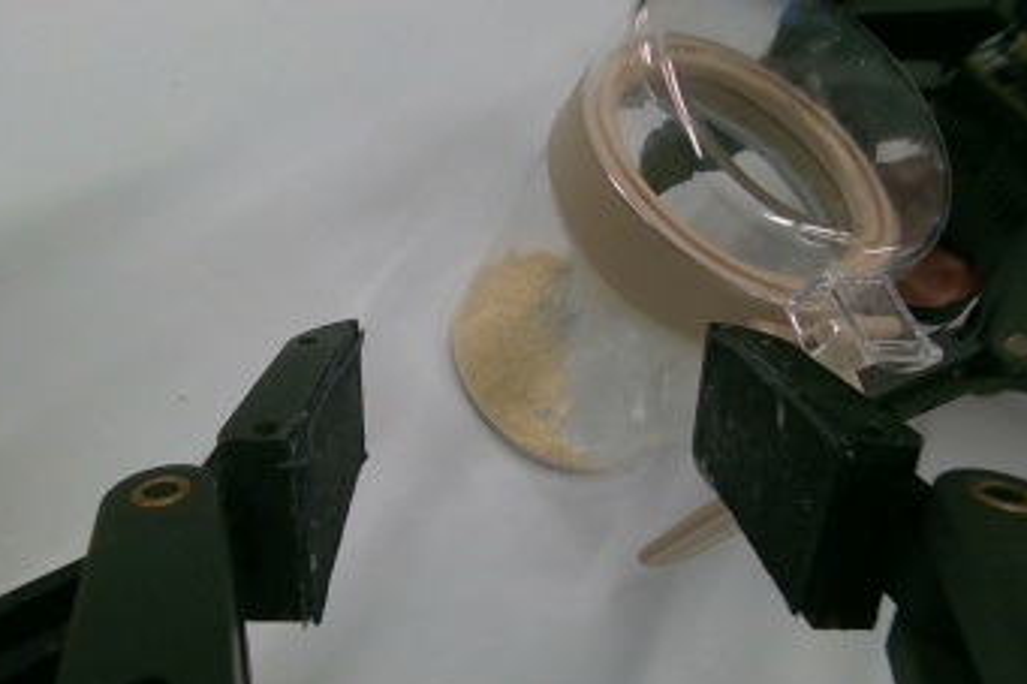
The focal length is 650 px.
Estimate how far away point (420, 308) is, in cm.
20.8
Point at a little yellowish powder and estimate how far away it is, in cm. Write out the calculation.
Pixel: (507, 335)
Opposite edges: (462, 371), (564, 359)
Size in pixels = √((564 - 462)² + (371 - 359)²) = 103 px
Actual size ≈ 3.4 cm
Distance from the camera = focal length · actual size / size in pixels = 650 · 3.4 / 103 = 21.5 cm
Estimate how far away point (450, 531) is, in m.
0.176
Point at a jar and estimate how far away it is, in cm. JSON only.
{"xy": [730, 203], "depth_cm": 14.2}
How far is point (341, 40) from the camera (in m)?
0.259
